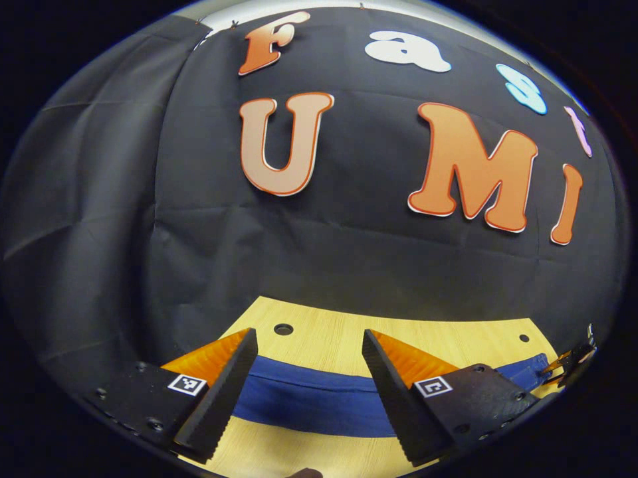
Compared with the point at x=468, y=162, is the counter at x=444, y=338 farther from the camera?
Answer:
yes
Would you say the point at x=402, y=219 or the jeans at x=312, y=401 is farther from the camera?
Answer:
point at x=402, y=219
whats closer to the camera the point at x=218, y=174 or the point at x=343, y=330
Answer:
point at x=218, y=174
Need the closer of the point at x=353, y=372 and the point at x=358, y=392 to the camera.
Answer:
point at x=358, y=392
Measure the counter at x=444, y=338 to the jeans at x=312, y=401, straight line. Give it in inches. Round it.
Answer:
17
